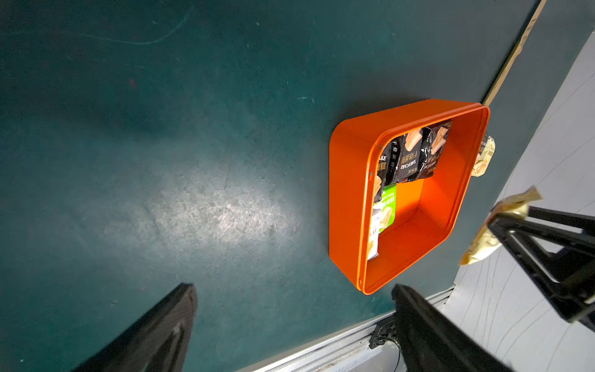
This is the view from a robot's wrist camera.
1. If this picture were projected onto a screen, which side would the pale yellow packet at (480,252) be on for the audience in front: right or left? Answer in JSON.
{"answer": "right"}
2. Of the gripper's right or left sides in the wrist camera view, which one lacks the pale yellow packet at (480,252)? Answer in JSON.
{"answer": "left"}
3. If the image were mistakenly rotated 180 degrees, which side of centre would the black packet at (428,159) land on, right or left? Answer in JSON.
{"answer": "left"}
